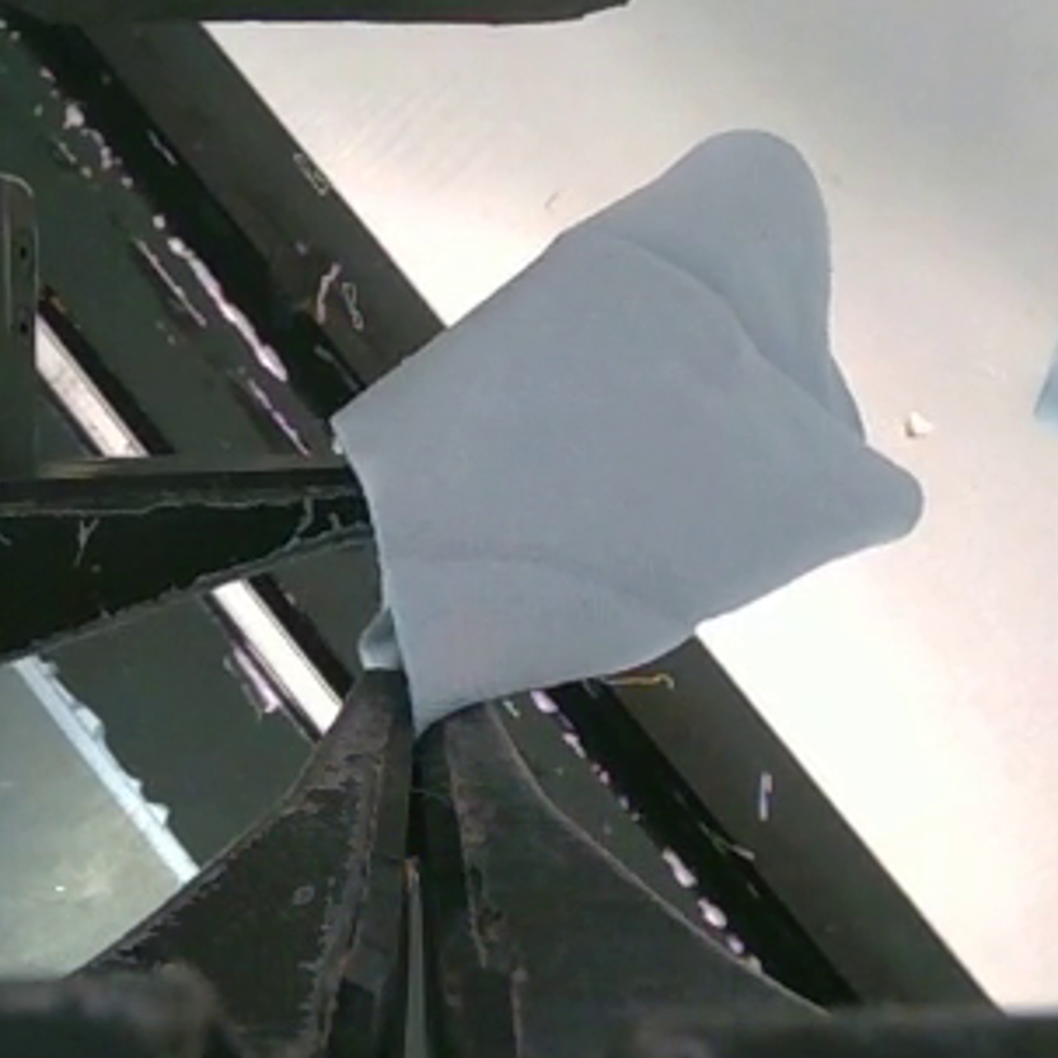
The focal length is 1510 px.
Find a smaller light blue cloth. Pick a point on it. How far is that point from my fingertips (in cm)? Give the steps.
Where the fingertips would meet: pixel (412, 697), depth ≈ 14.9 cm
Smaller light blue cloth: pixel (609, 455), depth ≈ 15.8 cm
Ahead = object depth - fingertip depth = 15.8 - 14.9 = 0.9 cm
Right of the fingertips ≈ 2.0 cm
Down from the fingertips ≈ -2.4 cm
Distance = sqrt(ahead^2 + right^2 + down^2) = sqrt(0.9^2 + 2.0^2 + (-2.4)^2) = 3.3 cm
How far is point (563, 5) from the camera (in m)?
0.176
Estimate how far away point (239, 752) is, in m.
0.411
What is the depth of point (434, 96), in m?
0.352
